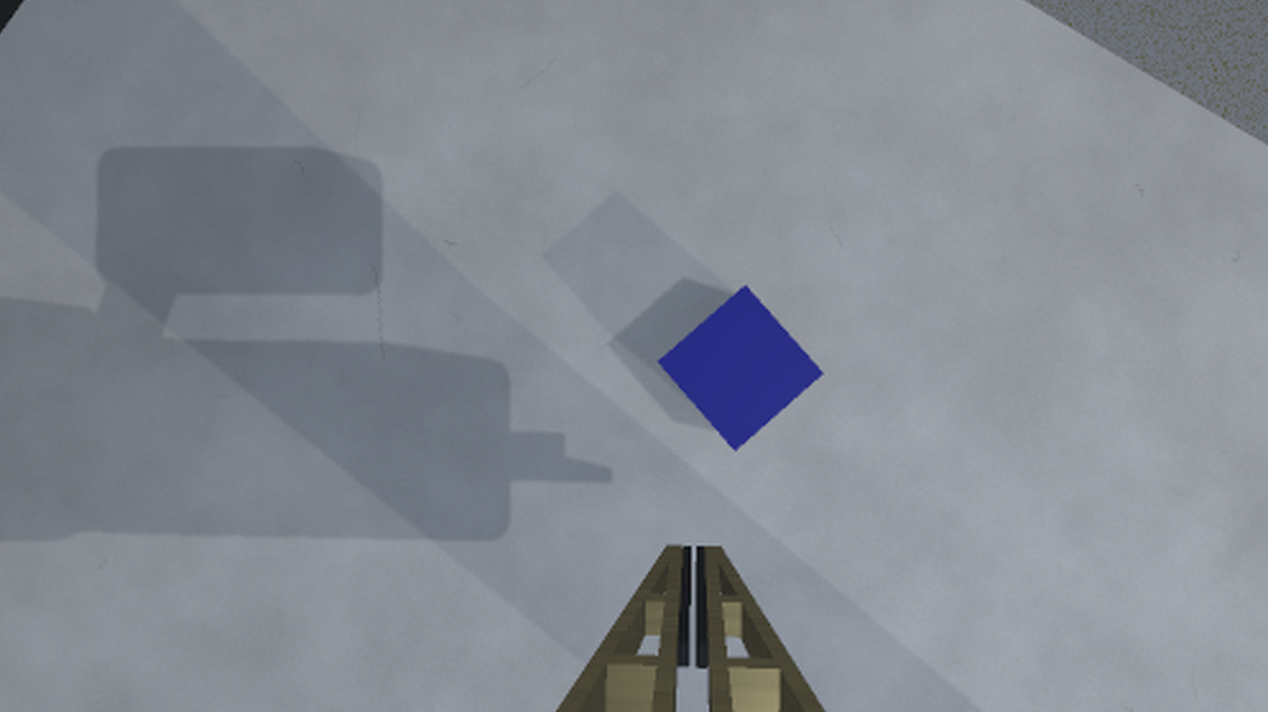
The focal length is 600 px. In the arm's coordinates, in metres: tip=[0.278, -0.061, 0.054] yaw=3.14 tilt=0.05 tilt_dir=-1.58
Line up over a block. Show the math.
Block: at (741, 368)
Spot straight below the gripper: (694, 494)
Offset right in the picture ≈ 0.013 m
Offset up in the picture ≈ 0.042 m
Picture right, in the arm's axes = (cos(yaw), sin(yaw)) = (cos(3.14), sin(3.14)) = (-1.000, 0.002)
Picture up, in the arm's axes = (-sin(yaw), cos(yaw)) = (-0.002, -1.000)
Move = offset right · picture right + offset up · picture up = 0.013 · (-1.000, 0.002) + 0.042 · (-0.002, -1.000) = (-0.013, -0.042) m
Target = tip + move = (0.278, -0.061) + (-0.013, -0.042) = (0.265, -0.103) m
Distance to move = √((-0.013)² + (-0.042)²) = 0.044 m
Lined up to begin with (within 0.02 m)? 0.044 ≥ 0.02, so no
